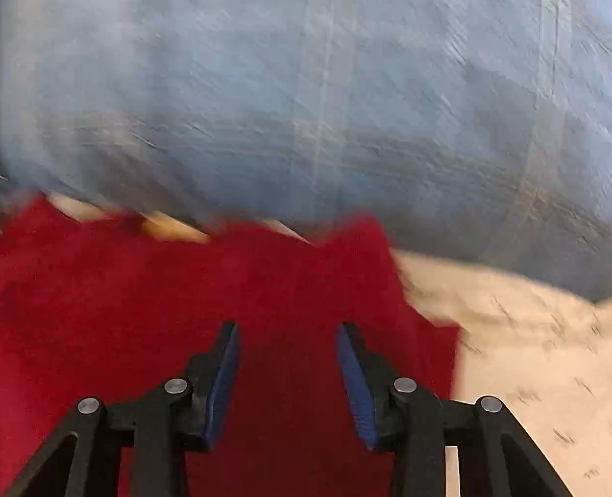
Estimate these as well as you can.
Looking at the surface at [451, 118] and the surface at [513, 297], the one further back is the surface at [513, 297].
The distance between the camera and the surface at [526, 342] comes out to 7.0 in.
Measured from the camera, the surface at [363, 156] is 7.5 in away.
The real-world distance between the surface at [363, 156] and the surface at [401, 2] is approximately 4.4 in.
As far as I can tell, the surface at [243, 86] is 6.9 in from the camera.
